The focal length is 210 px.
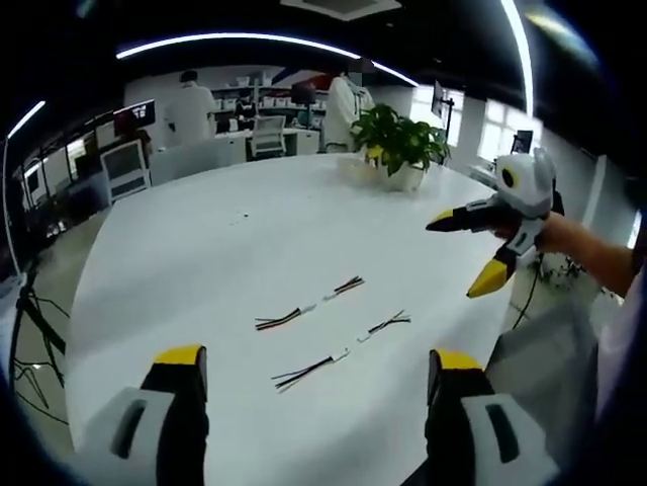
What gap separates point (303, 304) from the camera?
31.1 cm

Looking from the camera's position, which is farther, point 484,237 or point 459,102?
point 459,102

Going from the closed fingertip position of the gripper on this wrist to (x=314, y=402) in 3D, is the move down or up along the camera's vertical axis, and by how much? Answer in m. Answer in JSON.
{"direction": "down", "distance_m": 0.116}

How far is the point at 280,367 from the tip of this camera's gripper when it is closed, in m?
0.14

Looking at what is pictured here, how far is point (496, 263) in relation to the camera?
0.17 meters

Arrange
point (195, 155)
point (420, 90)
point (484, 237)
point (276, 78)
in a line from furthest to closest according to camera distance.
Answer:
point (276, 78) > point (420, 90) > point (195, 155) > point (484, 237)

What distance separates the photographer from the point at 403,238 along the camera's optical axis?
0.49 m

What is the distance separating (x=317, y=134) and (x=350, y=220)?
10.397ft

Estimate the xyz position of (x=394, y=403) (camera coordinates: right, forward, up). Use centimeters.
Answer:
(8.5, 19.2, -17.6)

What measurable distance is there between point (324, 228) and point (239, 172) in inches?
23.93

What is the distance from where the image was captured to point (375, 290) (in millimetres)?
345

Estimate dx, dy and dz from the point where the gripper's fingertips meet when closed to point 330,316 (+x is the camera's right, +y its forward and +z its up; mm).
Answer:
(15, 172, -42)

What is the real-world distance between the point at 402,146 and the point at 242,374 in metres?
0.76

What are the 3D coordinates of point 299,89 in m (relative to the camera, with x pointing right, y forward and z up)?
(-0.450, 3.518, 3.383)

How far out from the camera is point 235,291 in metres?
0.32

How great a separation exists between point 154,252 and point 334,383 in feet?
1.48

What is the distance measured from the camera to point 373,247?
44.6 cm

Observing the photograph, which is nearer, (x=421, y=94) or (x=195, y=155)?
(x=195, y=155)

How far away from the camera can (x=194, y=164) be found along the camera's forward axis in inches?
34.41

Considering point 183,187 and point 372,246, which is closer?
point 372,246

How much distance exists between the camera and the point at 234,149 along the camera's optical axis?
260.0 centimetres

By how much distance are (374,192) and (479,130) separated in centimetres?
479.8

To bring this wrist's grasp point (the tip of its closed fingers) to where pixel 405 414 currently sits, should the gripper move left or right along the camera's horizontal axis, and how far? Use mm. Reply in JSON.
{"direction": "right", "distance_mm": 100}

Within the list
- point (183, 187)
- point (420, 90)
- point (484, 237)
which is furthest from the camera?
point (420, 90)

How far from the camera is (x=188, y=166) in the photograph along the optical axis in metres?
0.86

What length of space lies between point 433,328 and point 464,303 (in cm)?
10.4

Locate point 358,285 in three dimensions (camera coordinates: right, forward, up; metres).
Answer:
(0.062, 0.352, -0.056)
